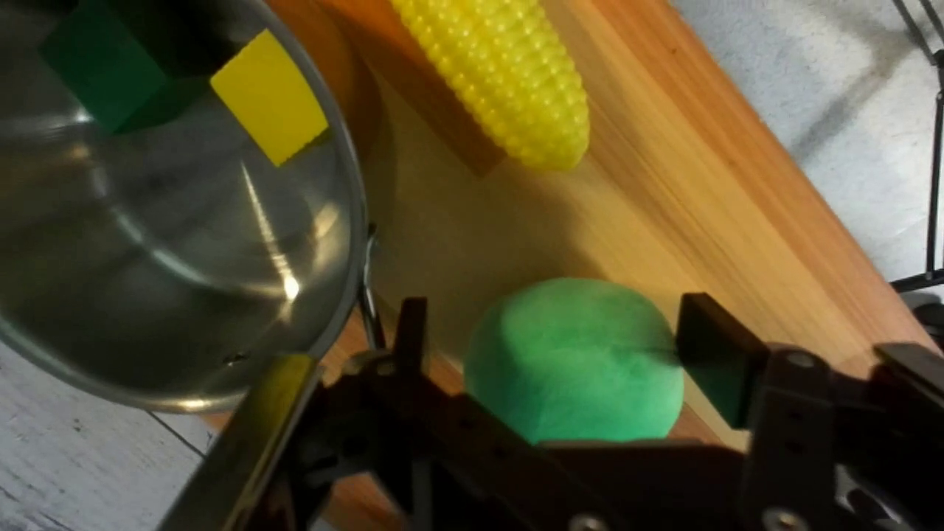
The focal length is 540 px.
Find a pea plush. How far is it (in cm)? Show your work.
Location: (571, 361)
Opposite edges: (464, 362), (676, 358)
Apparent size = √((676 - 464)² + (362 - 358)²) = 212 px
True size ≈ 6.4 cm
Distance from the camera = focal length · true size / apparent size = 540 · 6.4 / 212 = 16.3 cm
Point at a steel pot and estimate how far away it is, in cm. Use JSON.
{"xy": [192, 228], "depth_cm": 20.2}
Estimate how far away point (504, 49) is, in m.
0.134
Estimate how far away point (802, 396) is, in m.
0.101
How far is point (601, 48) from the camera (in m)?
0.161
